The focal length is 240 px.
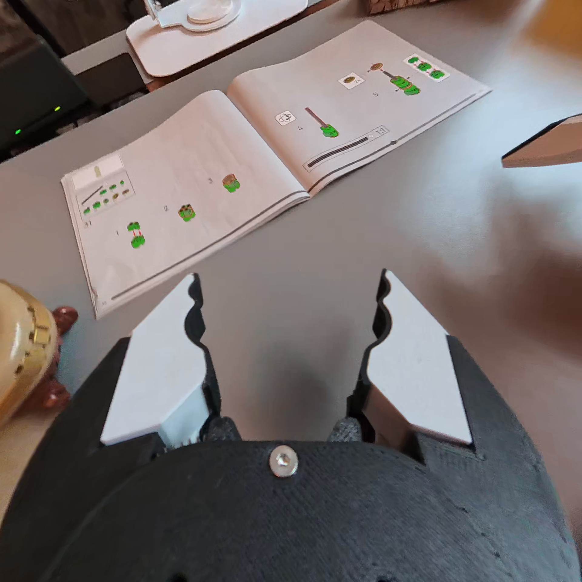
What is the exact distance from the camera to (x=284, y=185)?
20.4 centimetres

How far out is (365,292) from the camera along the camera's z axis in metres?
0.17

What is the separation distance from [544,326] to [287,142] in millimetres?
234

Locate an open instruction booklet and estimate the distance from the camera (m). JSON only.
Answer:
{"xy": [201, 163], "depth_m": 0.231}

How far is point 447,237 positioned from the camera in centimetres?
17.6

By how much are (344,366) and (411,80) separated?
280 millimetres

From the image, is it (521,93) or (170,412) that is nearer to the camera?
(170,412)

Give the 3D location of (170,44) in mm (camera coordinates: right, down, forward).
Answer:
(-158, -322, 319)

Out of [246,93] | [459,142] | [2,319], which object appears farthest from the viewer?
[246,93]

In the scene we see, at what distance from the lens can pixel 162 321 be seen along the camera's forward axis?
93 millimetres

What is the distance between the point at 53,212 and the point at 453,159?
36.9 centimetres

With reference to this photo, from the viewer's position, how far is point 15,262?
8.74 inches

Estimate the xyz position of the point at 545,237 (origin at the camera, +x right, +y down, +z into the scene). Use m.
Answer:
(0.173, -0.036, 0.166)

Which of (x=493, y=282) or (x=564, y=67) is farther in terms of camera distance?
(x=564, y=67)

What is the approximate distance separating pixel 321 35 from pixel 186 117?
0.622 ft

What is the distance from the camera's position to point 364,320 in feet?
0.53

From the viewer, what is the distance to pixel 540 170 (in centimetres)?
18.5

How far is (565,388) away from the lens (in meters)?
0.14
